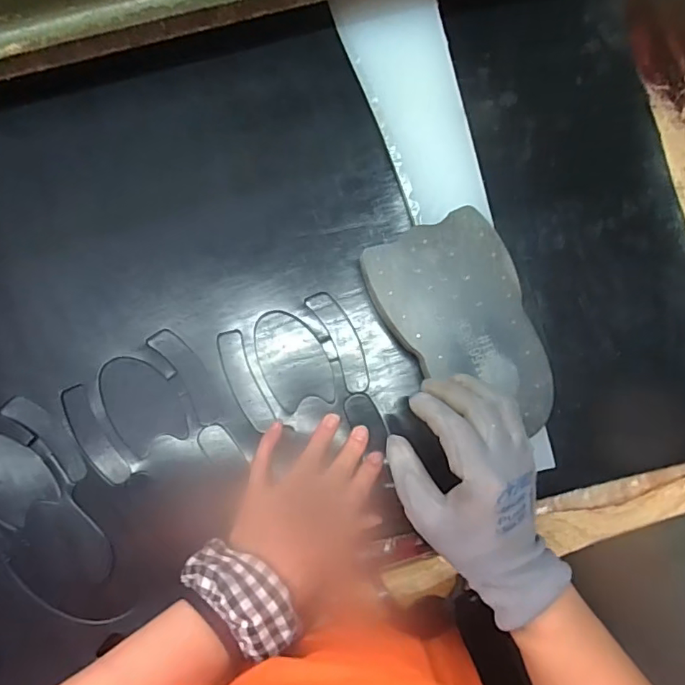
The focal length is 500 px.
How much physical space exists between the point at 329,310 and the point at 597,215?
0.277 metres

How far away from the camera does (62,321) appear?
411 millimetres

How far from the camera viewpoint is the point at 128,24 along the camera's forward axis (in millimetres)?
389

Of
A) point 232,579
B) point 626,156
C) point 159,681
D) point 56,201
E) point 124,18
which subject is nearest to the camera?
point 159,681

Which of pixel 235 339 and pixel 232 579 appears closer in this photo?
pixel 232 579

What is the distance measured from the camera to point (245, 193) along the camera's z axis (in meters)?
0.432

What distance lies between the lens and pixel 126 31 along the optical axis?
1.285 feet

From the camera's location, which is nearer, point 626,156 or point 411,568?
point 411,568

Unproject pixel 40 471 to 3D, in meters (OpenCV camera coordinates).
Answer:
(-0.238, 0.102, 0.392)

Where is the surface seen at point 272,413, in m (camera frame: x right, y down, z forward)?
(-0.057, 0.058, 0.407)

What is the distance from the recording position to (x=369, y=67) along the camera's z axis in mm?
447

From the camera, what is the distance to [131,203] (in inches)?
16.76

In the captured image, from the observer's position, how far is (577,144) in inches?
18.80

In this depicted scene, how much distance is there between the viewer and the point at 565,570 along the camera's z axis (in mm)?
324

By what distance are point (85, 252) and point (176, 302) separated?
8.8cm

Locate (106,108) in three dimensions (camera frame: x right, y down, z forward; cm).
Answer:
(-20.8, -20.6, 43.7)

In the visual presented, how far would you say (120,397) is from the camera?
1.325ft

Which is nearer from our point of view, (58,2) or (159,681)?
(159,681)

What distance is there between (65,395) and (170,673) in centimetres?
22.3

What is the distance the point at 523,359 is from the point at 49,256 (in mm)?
402

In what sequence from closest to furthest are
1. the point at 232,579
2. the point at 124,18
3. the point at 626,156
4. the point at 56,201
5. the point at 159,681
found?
the point at 159,681 < the point at 232,579 < the point at 124,18 < the point at 56,201 < the point at 626,156

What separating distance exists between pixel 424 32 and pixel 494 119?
0.335ft

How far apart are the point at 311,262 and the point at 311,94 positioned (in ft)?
0.504
